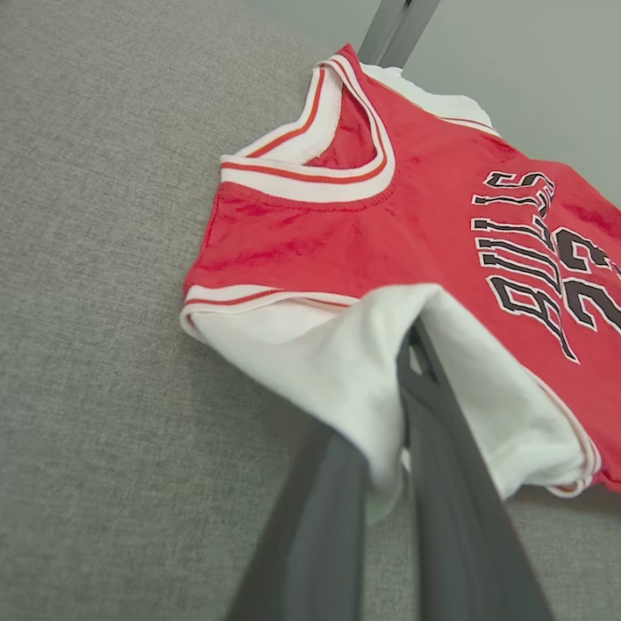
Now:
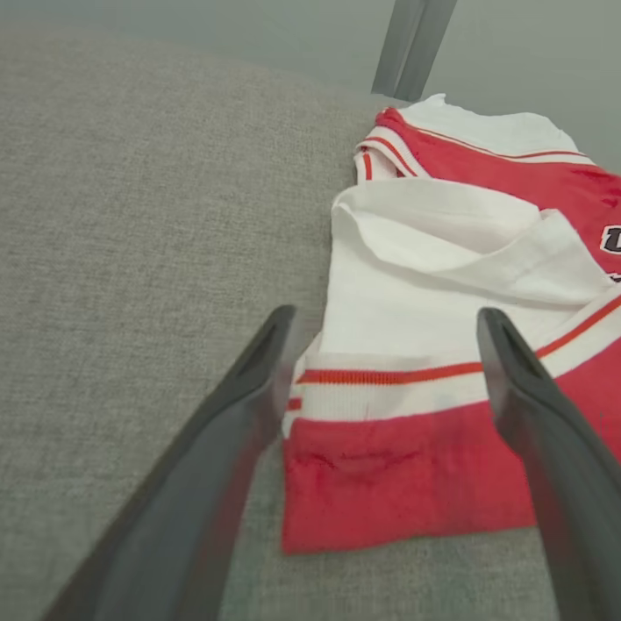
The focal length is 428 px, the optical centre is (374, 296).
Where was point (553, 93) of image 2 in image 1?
[505, 111]
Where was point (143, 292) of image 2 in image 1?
[138, 96]
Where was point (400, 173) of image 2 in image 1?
[345, 88]
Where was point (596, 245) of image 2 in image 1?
[481, 181]
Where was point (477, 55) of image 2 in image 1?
[446, 63]
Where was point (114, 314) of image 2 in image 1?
[116, 100]
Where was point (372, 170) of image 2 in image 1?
[323, 81]
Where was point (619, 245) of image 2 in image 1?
[497, 183]
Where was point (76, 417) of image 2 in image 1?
[82, 140]
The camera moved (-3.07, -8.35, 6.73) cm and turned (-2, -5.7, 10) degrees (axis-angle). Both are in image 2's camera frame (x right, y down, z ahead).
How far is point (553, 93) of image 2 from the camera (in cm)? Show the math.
In image 1: (505, 111)
Lens distortion: small
Corrected for the turn = (505, 111) rotated by (2, 5.7, -10) degrees = (518, 62)
Disparity in x = 518 − 553 = -35 px
Pixels from centre = 518 − 374 = 144 px
Depth = (focal length × move right − pixels from centre × move ahead) ÷ disparity = (428 × (-3.07) − 144 × 6.73) ÷ (-35) = (-1313.96 − 969.12) ÷ (-35) = -2283.08 ÷ (-35) = 65.2 cm
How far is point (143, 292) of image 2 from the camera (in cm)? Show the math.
In image 1: (138, 96)
Lens distortion: small
Corrected for the turn = (138, 96) rotated by (2, 5.7, -10) degrees = (157, 128)
Disparity in y = 128 − 292 = -164 px
Pixels from centre = 128 − 296 = -168 px
Depth = (focal length × move down − pixels from centre × move ahead) ÷ disparity = (428 × (-8.35) − (-168) × 6.73) ÷ (-164) = (-3573.8 − (-1130.64)) ÷ (-164) = -2443.16 ÷ (-164) = 14.9 cm
